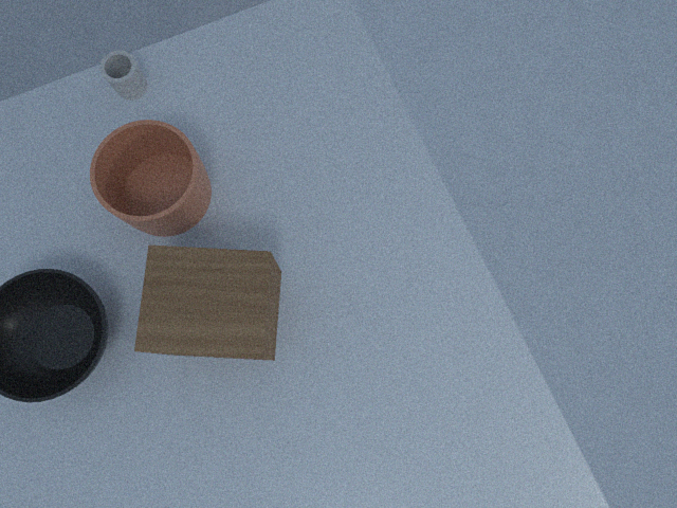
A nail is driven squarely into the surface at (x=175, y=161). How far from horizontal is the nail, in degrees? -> 89 degrees.
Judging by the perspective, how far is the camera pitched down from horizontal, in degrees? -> 77 degrees.
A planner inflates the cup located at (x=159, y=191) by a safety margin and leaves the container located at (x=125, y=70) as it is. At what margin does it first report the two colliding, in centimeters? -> 5.7 cm.
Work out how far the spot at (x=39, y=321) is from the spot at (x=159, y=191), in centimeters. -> 14.9 cm.
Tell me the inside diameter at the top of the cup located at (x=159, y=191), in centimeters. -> 7.8 cm.
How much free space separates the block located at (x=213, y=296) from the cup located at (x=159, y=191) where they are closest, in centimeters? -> 2.6 cm.
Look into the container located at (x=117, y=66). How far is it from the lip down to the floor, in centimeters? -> 3.0 cm.
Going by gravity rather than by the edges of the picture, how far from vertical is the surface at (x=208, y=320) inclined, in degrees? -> 90 degrees.
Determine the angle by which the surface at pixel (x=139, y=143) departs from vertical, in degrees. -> 2 degrees.
